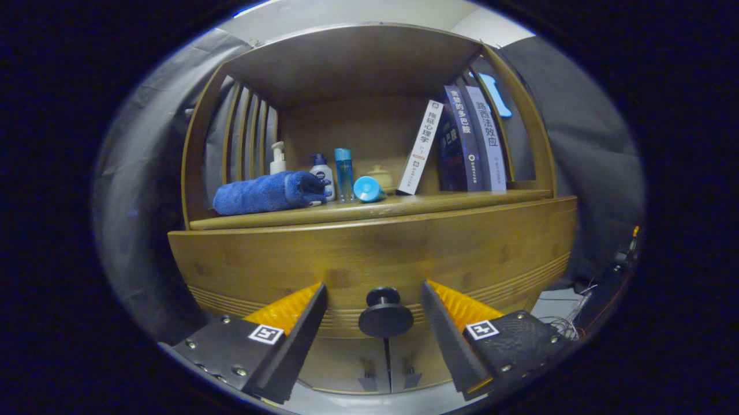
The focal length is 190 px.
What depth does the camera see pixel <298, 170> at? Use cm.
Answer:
51.4 cm.
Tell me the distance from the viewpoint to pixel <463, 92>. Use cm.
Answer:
27.7 cm.
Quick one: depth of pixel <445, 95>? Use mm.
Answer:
303 mm.
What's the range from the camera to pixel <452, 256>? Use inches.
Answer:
6.0 in.
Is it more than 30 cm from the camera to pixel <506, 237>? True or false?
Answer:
False.
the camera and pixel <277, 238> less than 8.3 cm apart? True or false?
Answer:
False.
